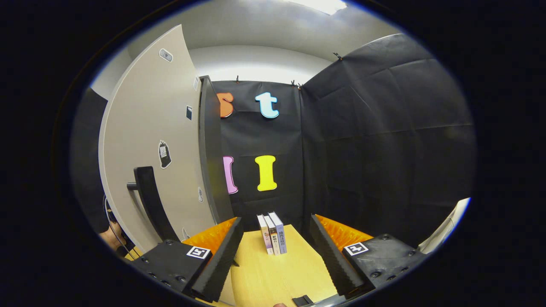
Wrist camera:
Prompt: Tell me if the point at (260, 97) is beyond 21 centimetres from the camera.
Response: yes

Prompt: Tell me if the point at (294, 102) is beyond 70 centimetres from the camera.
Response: no

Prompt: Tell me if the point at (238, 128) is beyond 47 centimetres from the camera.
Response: no

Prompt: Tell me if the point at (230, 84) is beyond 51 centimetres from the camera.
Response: no

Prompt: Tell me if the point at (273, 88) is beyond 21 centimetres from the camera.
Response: yes

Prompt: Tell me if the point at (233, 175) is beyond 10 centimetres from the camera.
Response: yes

